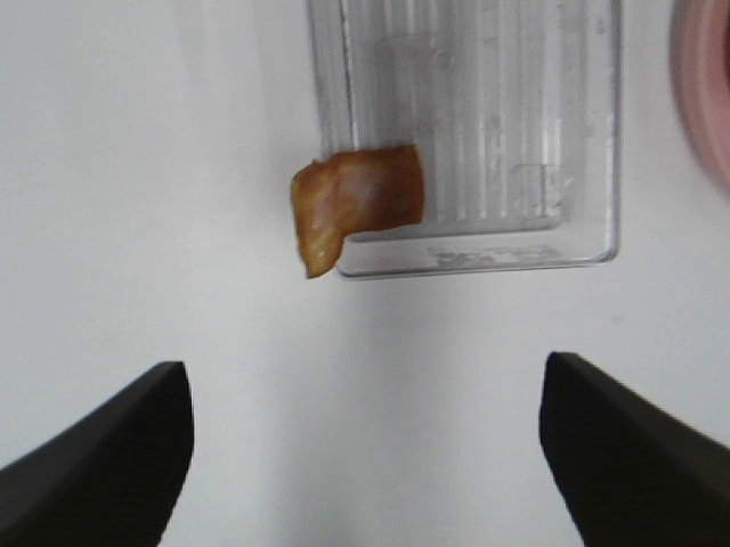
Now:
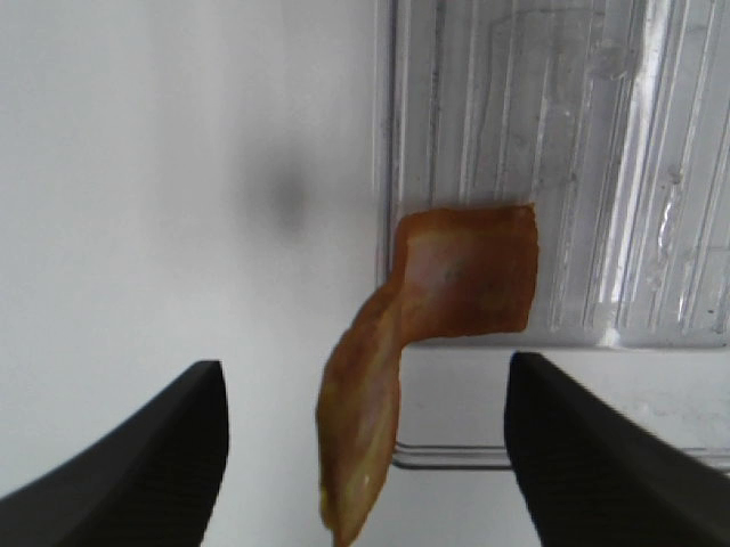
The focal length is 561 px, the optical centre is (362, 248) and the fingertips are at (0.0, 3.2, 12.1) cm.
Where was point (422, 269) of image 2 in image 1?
[354, 187]
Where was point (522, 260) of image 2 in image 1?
[414, 178]
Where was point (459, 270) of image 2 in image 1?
[377, 189]
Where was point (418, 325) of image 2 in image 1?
[354, 222]
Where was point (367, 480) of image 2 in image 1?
[323, 253]
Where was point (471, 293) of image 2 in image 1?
[386, 202]
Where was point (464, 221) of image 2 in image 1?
[375, 157]
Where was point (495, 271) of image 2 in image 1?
[399, 186]
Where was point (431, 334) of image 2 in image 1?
[364, 228]
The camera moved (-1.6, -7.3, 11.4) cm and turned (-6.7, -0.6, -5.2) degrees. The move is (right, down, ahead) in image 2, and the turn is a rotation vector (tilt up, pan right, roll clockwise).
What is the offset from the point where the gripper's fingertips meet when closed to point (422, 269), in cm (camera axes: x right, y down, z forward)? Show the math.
Same point in image 1: (354, 187)
Lens distortion: small
With the camera's turn undone = (354, 187) rotated by (6.7, 0.6, 5.2) degrees = (368, 119)
Parallax in y = 119 - 269 = -150 px
Pixels from centre = 119 - 248 = -129 px
Depth = (focal length * move down - pixels from centre * move ahead) / parallax = (561 * (-7.3) - (-129) * 11.4) / (-150) = (-4095.3 - (-1470.6)) / (-150) = -2624.7 / (-150) = 17.5 cm
Right of the camera = (x - centre x) * depth / focal length = (422 - 362) * 17.5 / 561 = 1.9 cm
Down from the camera = (y - centre y) * depth / focal length = (269 - 248) * 17.5 / 561 = 0.7 cm
From the fingertips = (right, down, depth) - fingertips = (1.9, 0.7, 17.5) - (0.0, 3.2, 12.1) = (1.9, -2.5, 5.4) cm
Between the fingers? no
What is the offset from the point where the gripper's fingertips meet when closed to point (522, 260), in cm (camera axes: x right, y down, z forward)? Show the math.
Same point in image 1: (414, 178)
Lens distortion: small
With the camera's turn undone = (414, 178) rotated by (6.7, 0.6, 5.2) degrees = (430, 115)
Parallax in y = 115 - 260 = -145 px
Pixels from centre = 115 - 248 = -133 px
Depth = (focal length * move down - pixels from centre * move ahead) / parallax = (561 * (-7.3) - (-133) * 11.4) / (-145) = (-4095.3 - (-1516.2)) / (-145) = -2579.1 / (-145) = 17.8 cm
Right of the camera = (x - centre x) * depth / focal length = (522 - 362) * 17.8 / 561 = 5.1 cm
Down from the camera = (y - centre y) * depth / focal length = (260 - 248) * 17.8 / 561 = 0.4 cm
From the fingertips = (right, down, depth) - fingertips = (5.1, 0.4, 17.8) - (0.0, 3.2, 12.1) = (5.1, -2.8, 5.7) cm
Between the fingers? no
